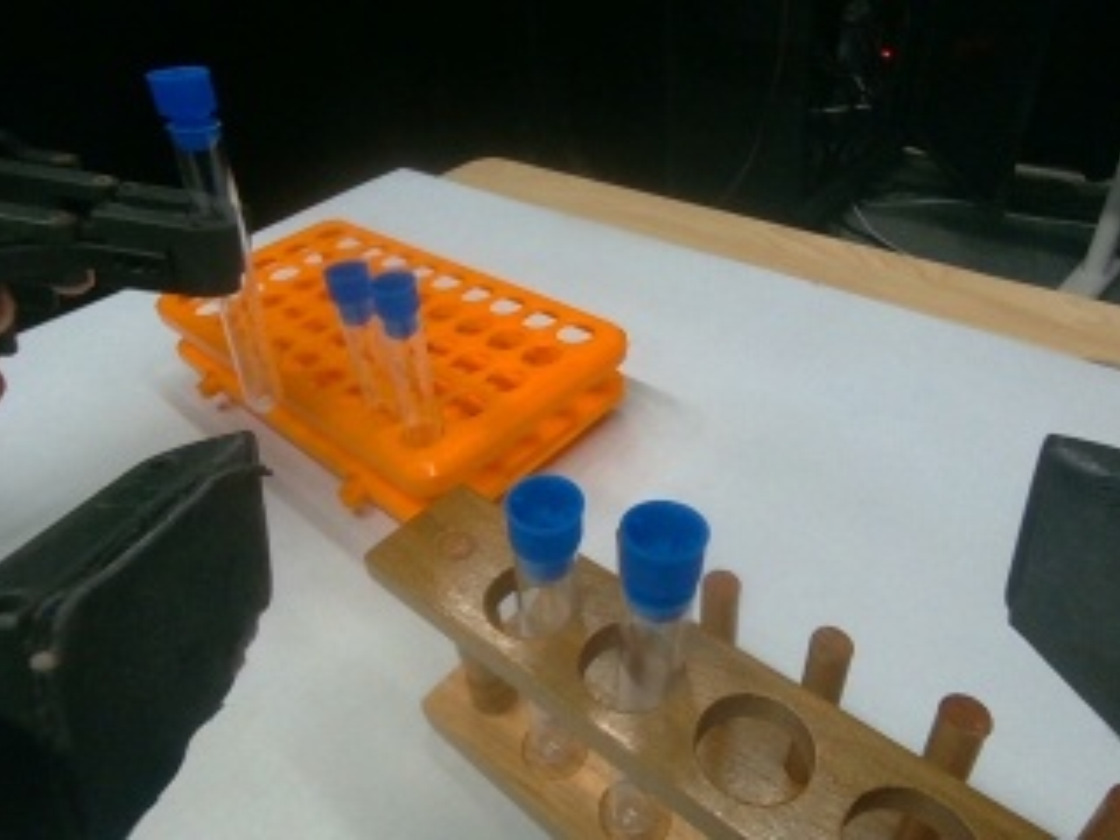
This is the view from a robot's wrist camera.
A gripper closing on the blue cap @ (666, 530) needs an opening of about 14 mm.
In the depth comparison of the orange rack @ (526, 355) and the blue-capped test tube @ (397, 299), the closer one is the blue-capped test tube.
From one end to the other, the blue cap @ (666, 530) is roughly 22 mm.
